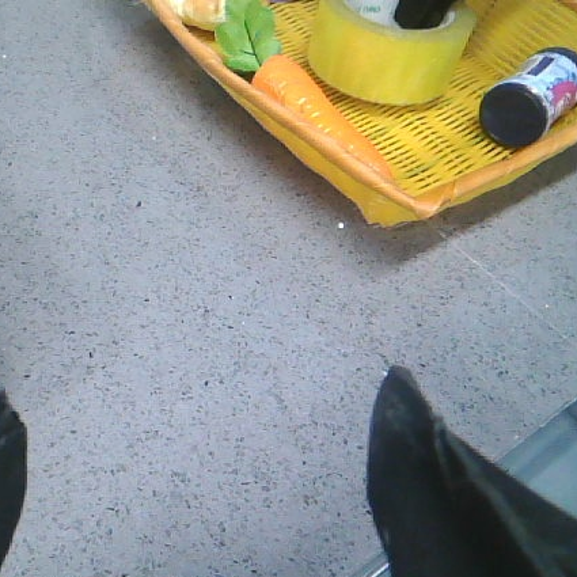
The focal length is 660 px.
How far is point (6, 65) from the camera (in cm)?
50.5
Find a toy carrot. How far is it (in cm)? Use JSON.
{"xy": [246, 40], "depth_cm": 47.4}
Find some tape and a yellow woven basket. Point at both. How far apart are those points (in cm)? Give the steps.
Tape: at (382, 64), depth: about 45.5 cm
Yellow woven basket: at (445, 163), depth: about 46.0 cm
Gap in the image plane: about 8.0 cm
Depth gap = 46.0 - 45.5 = 0.5 cm
Straight-line distance = sqrt(gap in the image plane^2 + depth gap^2) = sqrt(8.0^2 + 0.5^2) = 8.0 cm
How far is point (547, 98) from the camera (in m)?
0.441
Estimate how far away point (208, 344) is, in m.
0.356
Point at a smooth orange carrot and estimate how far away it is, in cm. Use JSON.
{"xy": [280, 78], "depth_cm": 44.7}
